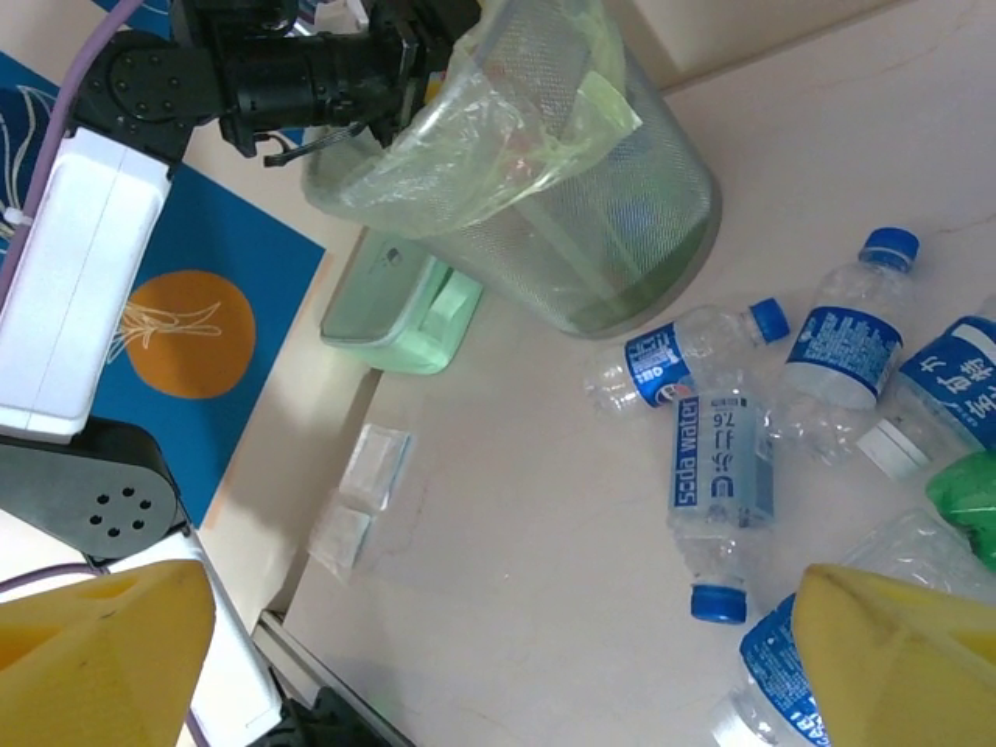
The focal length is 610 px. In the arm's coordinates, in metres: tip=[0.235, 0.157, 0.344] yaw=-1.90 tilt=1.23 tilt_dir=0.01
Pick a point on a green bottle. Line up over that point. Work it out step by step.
Green bottle: at (962, 490)
Going straight down, the gripper lands at: (980, 743)
Error right in the picture ≈ 0.042 m, ignoring height (the point only appears left of the landing spot because of the viewpoint)
Error up in the picture ≈ 0.099 m
Picture right, in the arm's axes = (cos(yaw), sin(yaw)) = (cos(-1.90), sin(-1.90)) = (-0.323, -0.946)
Picture up, in the arm's axes = (-sin(yaw), cos(yaw)) = (0.946, -0.323)
Move = error right * picture right + error up * picture up = 0.042 * (-0.323, -0.946) + 0.099 * (0.946, -0.323) = (0.080, -0.072) m
Goal = tip + move = (0.235, 0.157) + (0.080, -0.072) = (0.315, 0.085) m
Length of the move = sqrt(0.080^2 + (-0.072)^2) = 0.108 m
Already lined up (within 0.02 m)? 0.108 >= 0.02, so no
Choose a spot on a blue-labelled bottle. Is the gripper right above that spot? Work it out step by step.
Blue-labelled bottle: at (634, 377)
Going straight down, the gripper lands at: (980, 743)
Error right in the picture ≈ -0.120 m
Error up in the picture ≈ 0.240 m
Picture right, in the arm's axes = (cos(yaw), sin(yaw)) = (cos(-1.90), sin(-1.90)) = (-0.323, -0.946)
Picture up, in the arm's axes = (-sin(yaw), cos(yaw)) = (0.946, -0.323)
Move = error right * picture right + error up * picture up = -0.120 * (-0.323, -0.946) + 0.240 * (0.946, -0.323) = (0.266, 0.036) m
Goal = tip + move = (0.235, 0.157) + (0.266, 0.036) = (0.501, 0.193) m
Length of the move = sqrt(0.266^2 + 0.036^2) = 0.268 m
Lined up (within 0.02 m)? 0.268 >= 0.02, so no
